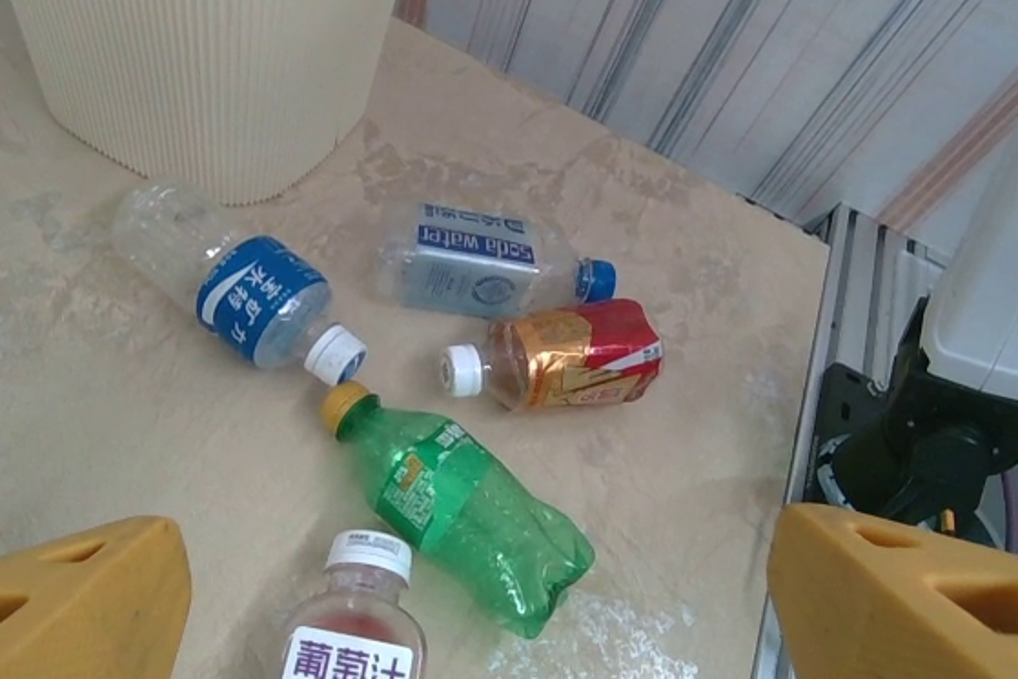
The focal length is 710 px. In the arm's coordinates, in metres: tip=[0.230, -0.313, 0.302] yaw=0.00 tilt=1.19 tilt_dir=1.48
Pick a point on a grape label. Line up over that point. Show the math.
Grape label: pixel (341, 678)
Where the gripper would land: below the image
Error right in the image ≈ 0.004 m
Error up in the image ≈ 0.033 m
Image right, in the arm's axes = (cos(yaw), sin(yaw)) = (cos(0.00), sin(0.00)) = (1.000, 0.000)
Image up, in the arm's axes = (-sin(yaw), cos(yaw)) = (0.000, 1.000)
Move = error right × image right + error up × image up = 0.004 × (1.000, 0.000) + 0.033 × (0.000, 1.000) = (0.004, 0.033) m
Target = tip + move = (0.230, -0.313) + (0.004, 0.033) = (0.234, -0.280) m
Distance to move = √(0.004² + 0.033²) = 0.033 m
Lined up to begin with (within 0.02 m)? 0.033 ≥ 0.02, so no
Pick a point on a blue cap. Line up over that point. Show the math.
Blue cap: pixel (596, 275)
Where the gripper would land: below the image
Error right in the image ≈ 0.144 m
Error up in the image ≈ 0.283 m
Image right, in the arm's axes = (cos(yaw), sin(yaw)) = (cos(0.00), sin(0.00)) = (1.000, 0.000)
Image up, in the arm's axes = (-sin(yaw), cos(yaw)) = (0.000, 1.000)
Move = error right × image right + error up × image up = 0.144 × (1.000, 0.000) + 0.283 × (0.000, 1.000) = (0.144, 0.283) m
Target = tip + move = (0.230, -0.313) + (0.144, 0.283) = (0.374, -0.030) m
Distance to move = √(0.144² + 0.283²) = 0.318 m
Lined up to begin with (within 0.02 m)? 0.318 ≥ 0.02, so no
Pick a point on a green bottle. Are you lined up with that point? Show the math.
Green bottle: pixel (450, 499)
Where the gripper would land: below the image
Error right in the image ≈ 0.046 m
Error up in the image ≈ 0.109 m
Image right, in the arm's axes = (cos(yaw), sin(yaw)) = (cos(0.00), sin(0.00)) = (1.000, 0.000)
Image up, in the arm's axes = (-sin(yaw), cos(yaw)) = (0.000, 1.000)
Move = error right × image right + error up × image up = 0.046 × (1.000, 0.000) + 0.109 × (0.000, 1.000) = (0.046, 0.109) m
Target = tip + move = (0.230, -0.313) + (0.046, 0.109) = (0.276, -0.204) m
Distance to move = √(0.046² + 0.109²) = 0.118 m
Lined up (within 0.02 m)? 0.118 ≥ 0.02, so no
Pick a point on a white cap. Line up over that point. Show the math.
White cap: pixel (354, 548)
Where the gripper would land: below the image
Error right in the image ≈ 0.004 m
Error up in the image ≈ 0.088 m
Image right, in the arm's axes = (cos(yaw), sin(yaw)) = (cos(0.00), sin(0.00)) = (1.000, 0.000)
Image up, in the arm's axes = (-sin(yaw), cos(yaw)) = (0.000, 1.000)
Move = error right × image right + error up × image up = 0.004 × (1.000, 0.000) + 0.088 × (0.000, 1.000) = (0.004, 0.088) m
Target = tip + move = (0.230, -0.313) + (0.004, 0.088) = (0.234, -0.225) m
Distance to move = √(0.004² + 0.088²) = 0.088 m
Lined up to begin with (within 0.02 m)? 0.088 ≥ 0.02, so no
